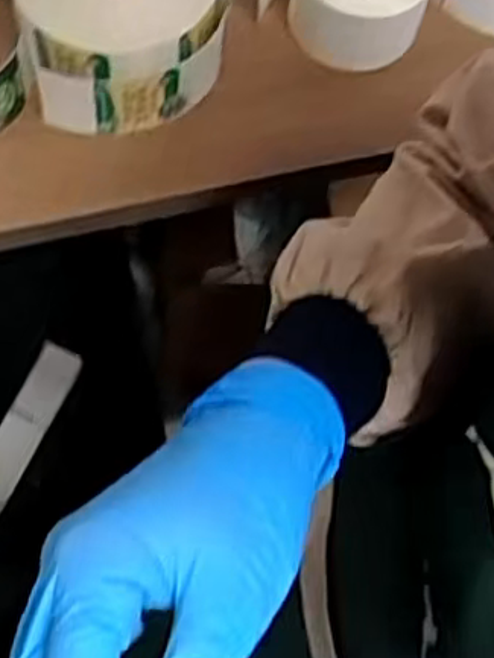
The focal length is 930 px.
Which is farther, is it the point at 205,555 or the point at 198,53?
the point at 198,53

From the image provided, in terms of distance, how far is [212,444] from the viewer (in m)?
0.318

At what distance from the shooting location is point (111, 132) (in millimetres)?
681

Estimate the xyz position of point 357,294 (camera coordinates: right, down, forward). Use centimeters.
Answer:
(4.4, -1.4, 37.4)

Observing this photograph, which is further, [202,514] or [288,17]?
[288,17]

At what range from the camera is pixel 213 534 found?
0.296 metres

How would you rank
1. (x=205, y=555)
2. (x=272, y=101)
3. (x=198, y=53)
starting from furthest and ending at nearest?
(x=272, y=101)
(x=198, y=53)
(x=205, y=555)

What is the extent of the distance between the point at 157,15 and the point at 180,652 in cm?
49.5

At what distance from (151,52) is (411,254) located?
1.150 feet

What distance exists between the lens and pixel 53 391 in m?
1.386

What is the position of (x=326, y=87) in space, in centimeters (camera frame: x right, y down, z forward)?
(6.2, -19.0, 72.1)

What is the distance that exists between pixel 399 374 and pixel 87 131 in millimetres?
384

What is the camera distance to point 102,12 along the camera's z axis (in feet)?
2.118

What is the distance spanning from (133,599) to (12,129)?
0.472 m

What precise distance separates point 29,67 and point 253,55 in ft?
0.569

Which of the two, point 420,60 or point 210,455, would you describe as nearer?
point 210,455

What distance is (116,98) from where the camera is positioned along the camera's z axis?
0.645 meters

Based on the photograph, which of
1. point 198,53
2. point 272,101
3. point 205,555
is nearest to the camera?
point 205,555

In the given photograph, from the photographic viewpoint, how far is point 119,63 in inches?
25.25

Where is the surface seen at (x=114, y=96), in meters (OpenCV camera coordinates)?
(-0.094, -0.165, 0.643)

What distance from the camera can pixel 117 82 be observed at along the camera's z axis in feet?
2.093

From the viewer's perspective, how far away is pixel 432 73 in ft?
2.376

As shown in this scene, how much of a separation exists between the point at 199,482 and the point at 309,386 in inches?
2.39
